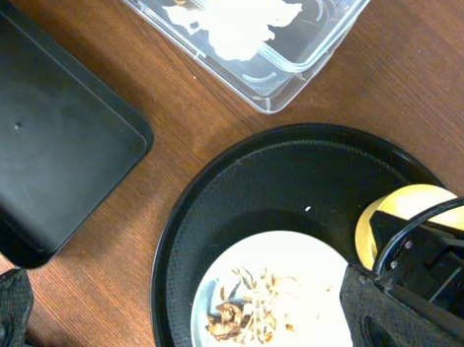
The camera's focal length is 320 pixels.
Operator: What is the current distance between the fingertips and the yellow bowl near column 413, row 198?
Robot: approx 12.8 inches
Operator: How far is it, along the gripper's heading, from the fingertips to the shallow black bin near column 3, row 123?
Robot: Approx. 10.4 inches.
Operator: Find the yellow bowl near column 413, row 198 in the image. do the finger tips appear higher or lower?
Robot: In the image, the finger tips appear lower than the yellow bowl near column 413, row 198.
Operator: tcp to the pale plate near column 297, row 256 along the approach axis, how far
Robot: About 7.8 inches, forward only.
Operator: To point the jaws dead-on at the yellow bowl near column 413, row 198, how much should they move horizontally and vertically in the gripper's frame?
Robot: Shift 9.0 inches right and 3.8 inches down.
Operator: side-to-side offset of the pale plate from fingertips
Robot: About 4.6 inches right.
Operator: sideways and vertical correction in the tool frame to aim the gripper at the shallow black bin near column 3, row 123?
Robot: Go 8.0 inches left and 1.4 inches down.
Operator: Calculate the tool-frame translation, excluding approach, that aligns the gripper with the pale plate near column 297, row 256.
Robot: You'd move 4.6 inches right and 6.5 inches down.
